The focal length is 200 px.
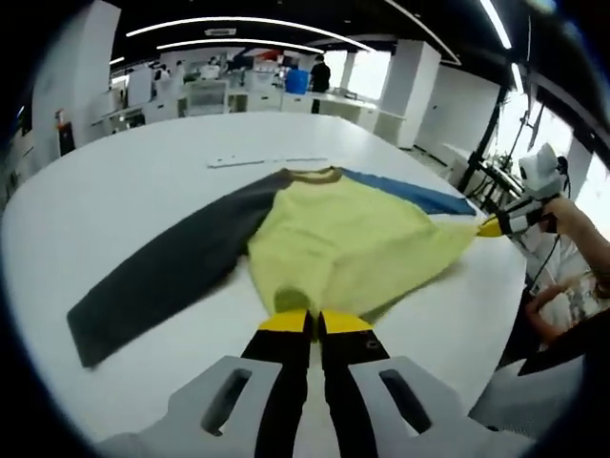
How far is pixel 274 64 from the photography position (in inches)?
166.79

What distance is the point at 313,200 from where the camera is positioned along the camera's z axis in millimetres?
336

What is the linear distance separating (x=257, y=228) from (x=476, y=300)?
362 millimetres

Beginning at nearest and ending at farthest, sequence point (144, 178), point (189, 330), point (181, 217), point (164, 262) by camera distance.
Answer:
point (189, 330) < point (164, 262) < point (181, 217) < point (144, 178)

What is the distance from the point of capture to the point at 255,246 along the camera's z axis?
0.239 m

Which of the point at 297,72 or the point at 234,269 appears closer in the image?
the point at 234,269

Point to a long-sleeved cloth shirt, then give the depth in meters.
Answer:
[353,243], 0.272 meters

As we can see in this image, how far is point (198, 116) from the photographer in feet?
2.315

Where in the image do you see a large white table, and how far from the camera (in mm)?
(143, 182), 299 mm

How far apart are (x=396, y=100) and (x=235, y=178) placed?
4.438 meters

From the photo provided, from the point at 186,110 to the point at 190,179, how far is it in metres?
1.979

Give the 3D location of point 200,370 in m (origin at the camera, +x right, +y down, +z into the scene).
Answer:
(-0.101, 0.130, 0.122)

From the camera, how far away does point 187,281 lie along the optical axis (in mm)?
183

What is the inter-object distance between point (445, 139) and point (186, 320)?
16.958ft

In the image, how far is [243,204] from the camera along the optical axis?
30.0 cm

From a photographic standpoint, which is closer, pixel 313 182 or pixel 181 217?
pixel 181 217

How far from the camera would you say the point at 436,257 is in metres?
0.270

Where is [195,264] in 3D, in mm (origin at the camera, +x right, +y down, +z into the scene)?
(-135, 47, 200)

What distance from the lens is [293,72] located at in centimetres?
202.8
